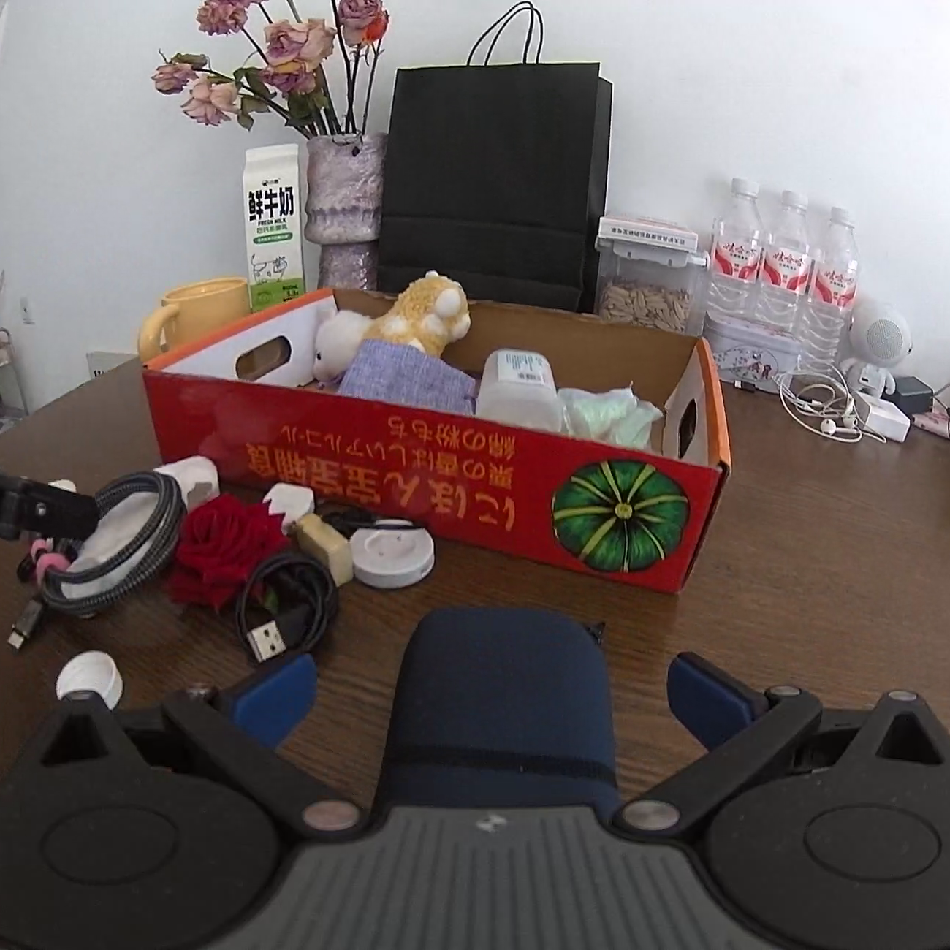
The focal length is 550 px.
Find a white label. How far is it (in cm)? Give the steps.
Position in the image: (514, 364)
Opposite edges: (497, 365), (549, 369)
Apparent size = sqrt((549 - 497)**2 + (369 - 365)**2) = 52 px
True size ~ 2.9 cm
Depth = focal length * true size / apparent size = 550 * 2.9 / 52 = 30.7 cm
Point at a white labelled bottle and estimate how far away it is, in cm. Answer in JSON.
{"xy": [786, 265], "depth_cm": 50.1}
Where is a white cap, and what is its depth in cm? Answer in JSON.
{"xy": [92, 671], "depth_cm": 17.2}
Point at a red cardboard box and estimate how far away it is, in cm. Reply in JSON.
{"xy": [600, 509], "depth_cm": 23.1}
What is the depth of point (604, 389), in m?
0.427
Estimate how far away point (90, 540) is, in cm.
23.0
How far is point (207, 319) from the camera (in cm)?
44.7
